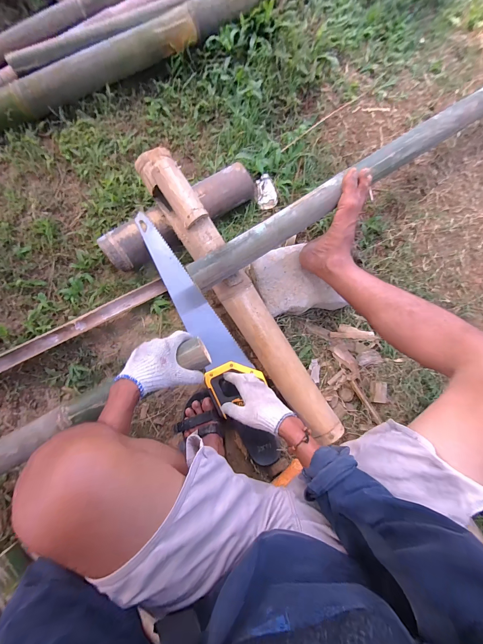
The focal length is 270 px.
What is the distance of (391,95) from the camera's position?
2.603 ft

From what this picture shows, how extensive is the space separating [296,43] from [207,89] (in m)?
0.288

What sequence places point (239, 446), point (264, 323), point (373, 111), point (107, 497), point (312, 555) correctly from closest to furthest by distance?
point (107, 497)
point (312, 555)
point (264, 323)
point (239, 446)
point (373, 111)

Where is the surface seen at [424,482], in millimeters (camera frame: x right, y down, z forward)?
(281, 246, 410)

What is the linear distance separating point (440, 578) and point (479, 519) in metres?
0.620

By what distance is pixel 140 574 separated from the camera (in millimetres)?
266

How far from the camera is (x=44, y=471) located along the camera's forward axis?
0.232 m

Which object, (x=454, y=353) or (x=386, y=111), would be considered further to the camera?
(x=386, y=111)

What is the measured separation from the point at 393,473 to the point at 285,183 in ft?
2.529

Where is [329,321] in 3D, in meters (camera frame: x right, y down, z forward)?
(0.255, -0.002, 0.778)

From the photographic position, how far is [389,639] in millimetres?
170

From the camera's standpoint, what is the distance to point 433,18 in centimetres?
84.1

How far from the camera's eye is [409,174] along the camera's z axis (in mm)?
759

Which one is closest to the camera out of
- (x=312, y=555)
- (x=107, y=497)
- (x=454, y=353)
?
(x=107, y=497)

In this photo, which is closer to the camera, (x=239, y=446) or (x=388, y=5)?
(x=239, y=446)

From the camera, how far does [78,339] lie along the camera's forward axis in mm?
720

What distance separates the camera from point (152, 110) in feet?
2.693

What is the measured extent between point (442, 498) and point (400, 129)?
91.7 centimetres

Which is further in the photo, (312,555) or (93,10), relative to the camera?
(93,10)

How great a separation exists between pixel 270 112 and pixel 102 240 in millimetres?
641

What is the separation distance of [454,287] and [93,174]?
3.503ft

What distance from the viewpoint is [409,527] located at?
1.136 feet

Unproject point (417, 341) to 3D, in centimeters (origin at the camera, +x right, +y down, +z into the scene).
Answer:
(31.6, 3.6, 47.9)
